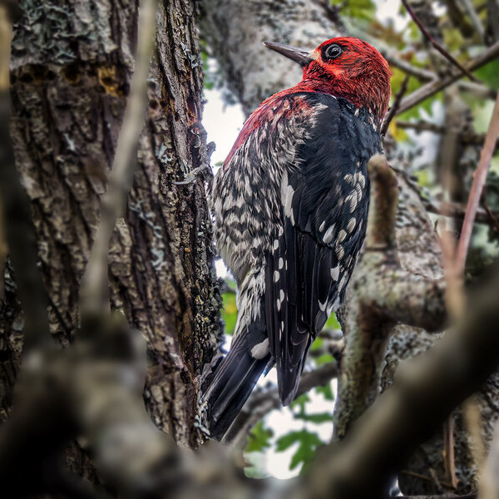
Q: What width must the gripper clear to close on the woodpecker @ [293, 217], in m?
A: 0.074 m.
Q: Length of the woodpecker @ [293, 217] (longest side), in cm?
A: 20.0 cm.
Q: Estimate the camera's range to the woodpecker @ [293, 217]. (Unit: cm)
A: 48.5 cm.
